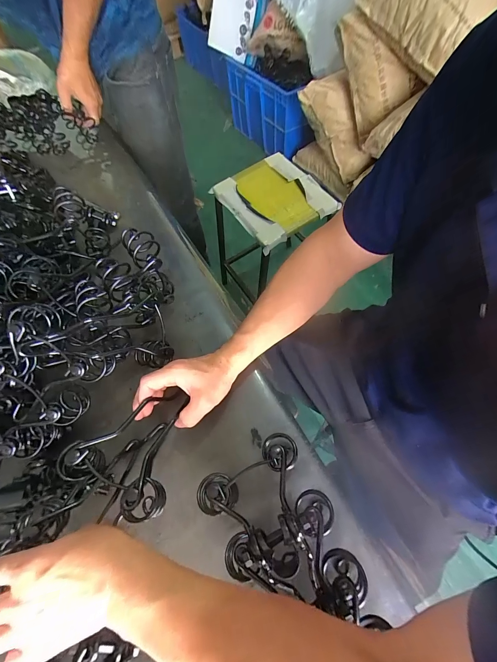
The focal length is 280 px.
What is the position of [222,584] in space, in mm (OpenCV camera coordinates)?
(-21, 205, 227)

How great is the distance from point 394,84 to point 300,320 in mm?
1264

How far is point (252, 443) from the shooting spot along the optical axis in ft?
1.277

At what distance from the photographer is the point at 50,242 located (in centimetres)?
54.1

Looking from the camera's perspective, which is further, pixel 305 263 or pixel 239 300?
pixel 239 300

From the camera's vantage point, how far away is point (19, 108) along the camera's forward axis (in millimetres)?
629

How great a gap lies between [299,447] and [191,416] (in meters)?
0.152

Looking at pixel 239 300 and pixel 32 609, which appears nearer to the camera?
pixel 32 609

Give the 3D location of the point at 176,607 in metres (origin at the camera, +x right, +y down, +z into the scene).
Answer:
(-0.053, 0.205, 0.208)

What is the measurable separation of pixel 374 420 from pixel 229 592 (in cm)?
33.0

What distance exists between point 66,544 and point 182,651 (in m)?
0.135

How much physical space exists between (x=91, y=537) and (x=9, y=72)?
1327mm

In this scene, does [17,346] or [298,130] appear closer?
[17,346]

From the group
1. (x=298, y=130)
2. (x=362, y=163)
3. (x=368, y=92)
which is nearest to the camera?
(x=368, y=92)

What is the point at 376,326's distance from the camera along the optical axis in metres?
0.427

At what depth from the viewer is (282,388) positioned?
541 mm

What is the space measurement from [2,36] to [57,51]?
138.4 centimetres

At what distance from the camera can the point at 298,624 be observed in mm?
187

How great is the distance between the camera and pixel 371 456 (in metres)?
0.471

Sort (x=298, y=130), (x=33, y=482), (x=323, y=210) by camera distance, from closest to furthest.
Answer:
(x=33, y=482)
(x=323, y=210)
(x=298, y=130)

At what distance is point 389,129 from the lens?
1071 mm

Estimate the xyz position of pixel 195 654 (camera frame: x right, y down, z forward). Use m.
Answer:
(-0.036, 0.218, 0.189)

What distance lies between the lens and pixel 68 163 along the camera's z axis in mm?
686
